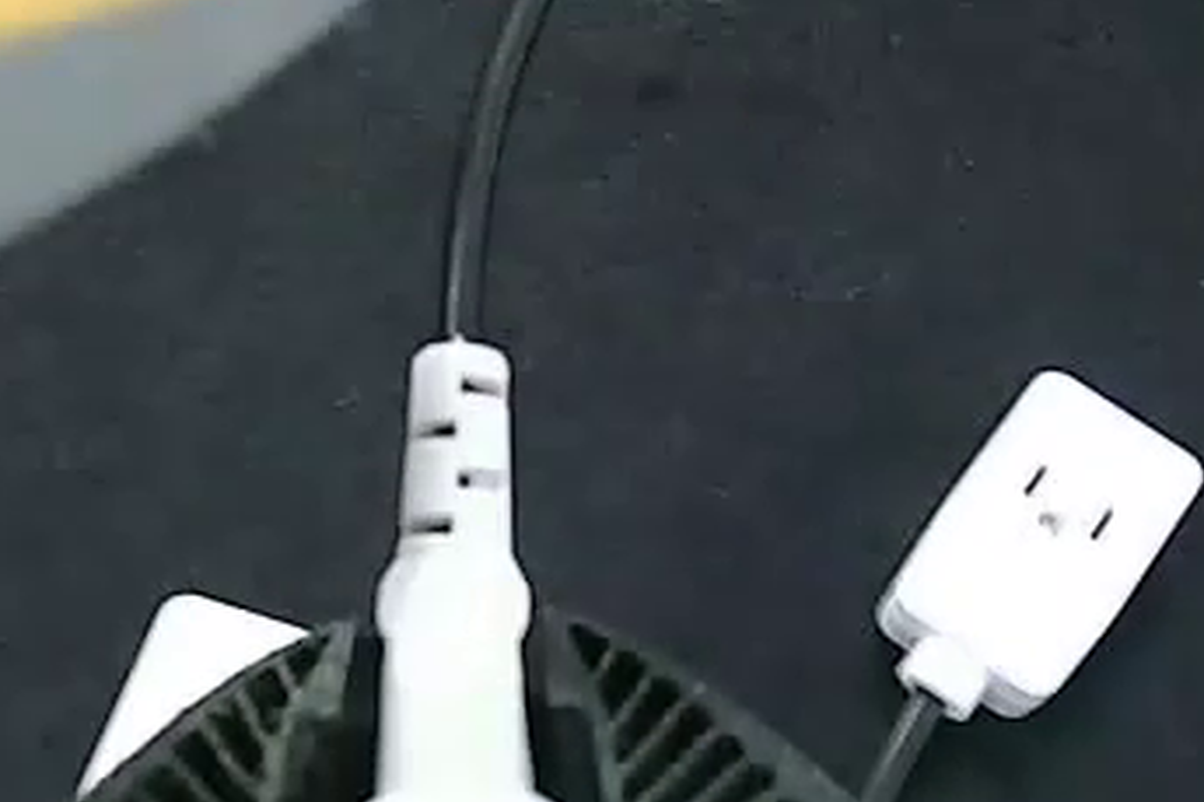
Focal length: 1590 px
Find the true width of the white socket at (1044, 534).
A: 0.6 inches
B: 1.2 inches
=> B
